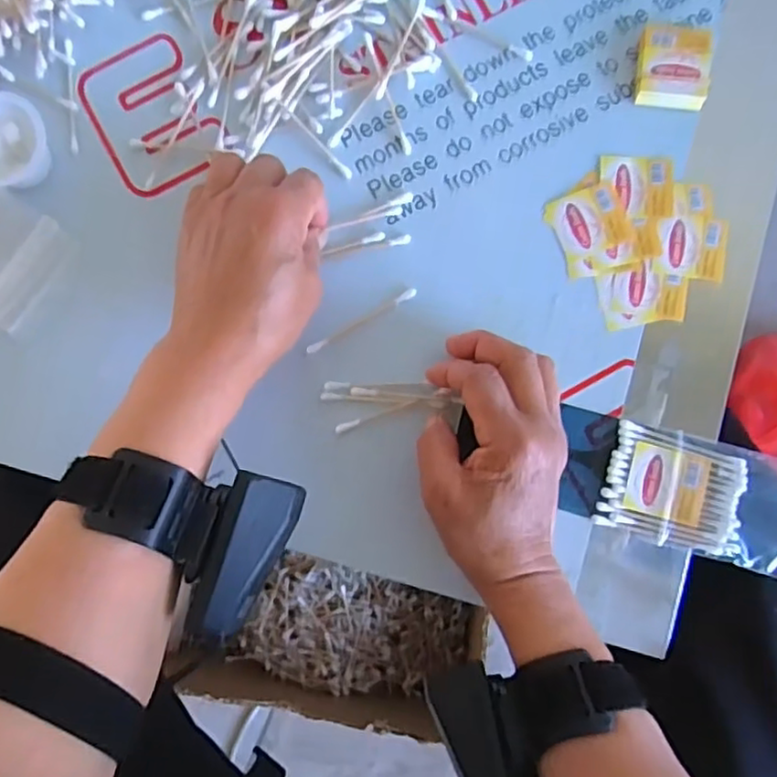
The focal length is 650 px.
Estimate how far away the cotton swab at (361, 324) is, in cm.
38.3
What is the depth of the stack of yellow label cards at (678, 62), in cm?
39.1
